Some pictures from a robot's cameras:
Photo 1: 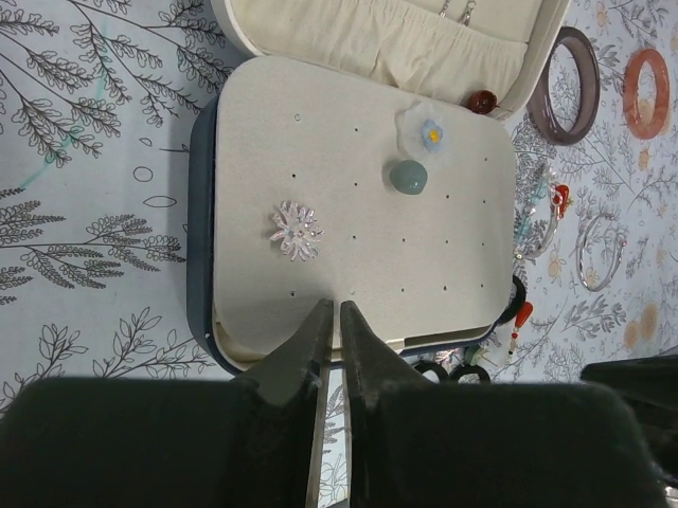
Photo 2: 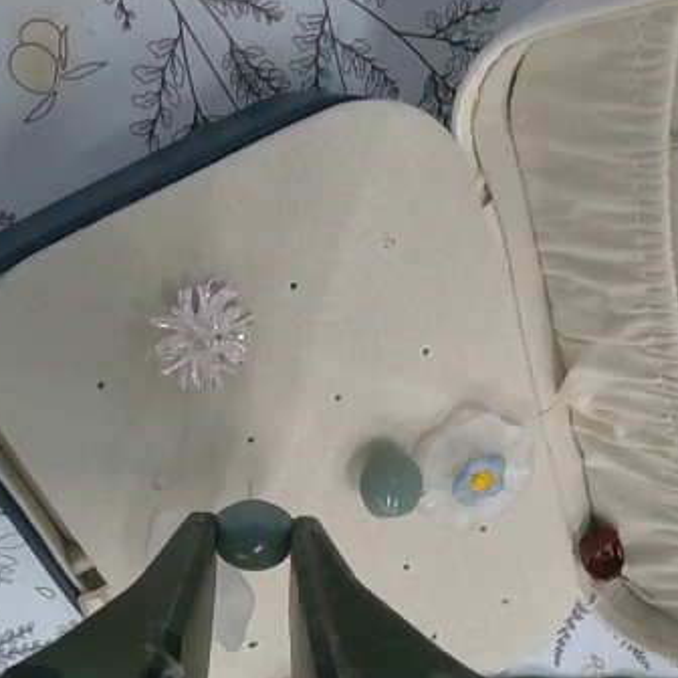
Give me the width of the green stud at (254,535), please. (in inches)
0.5 inches
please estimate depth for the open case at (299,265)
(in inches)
5.8 inches
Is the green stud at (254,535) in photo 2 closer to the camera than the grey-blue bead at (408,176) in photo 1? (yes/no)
yes
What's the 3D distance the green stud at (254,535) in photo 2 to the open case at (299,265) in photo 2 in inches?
2.0 inches
